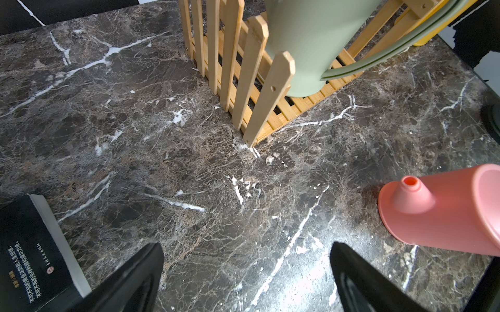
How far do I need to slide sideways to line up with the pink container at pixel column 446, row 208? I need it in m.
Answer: Right: 0.235 m
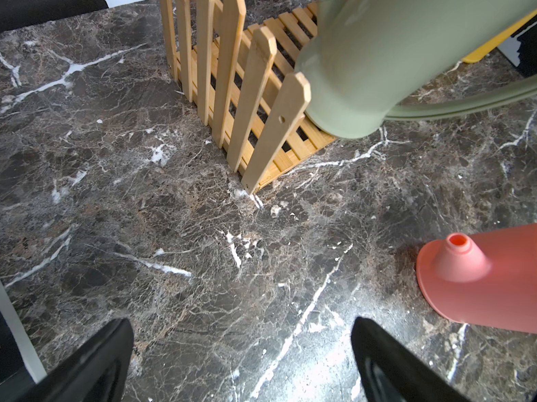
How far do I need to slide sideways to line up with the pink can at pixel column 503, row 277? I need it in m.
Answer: Right: 0.238 m
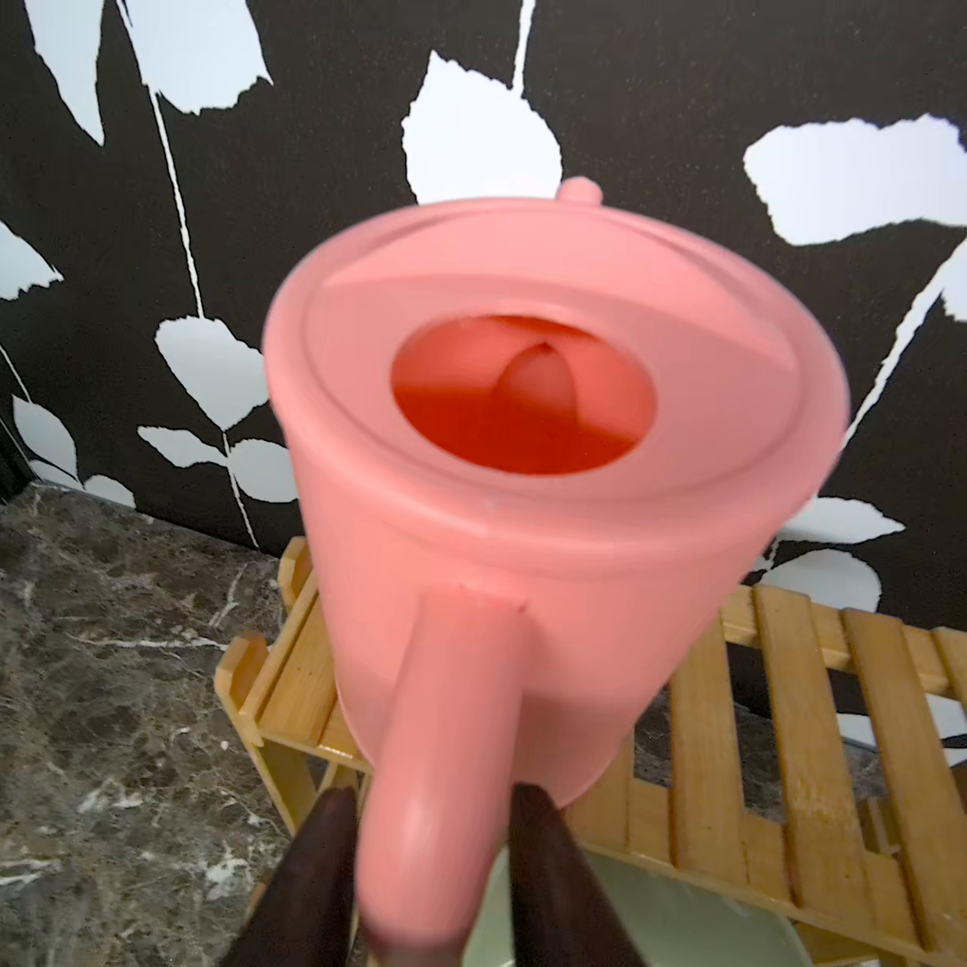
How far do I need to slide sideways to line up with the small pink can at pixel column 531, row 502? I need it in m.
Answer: Right: 0.013 m
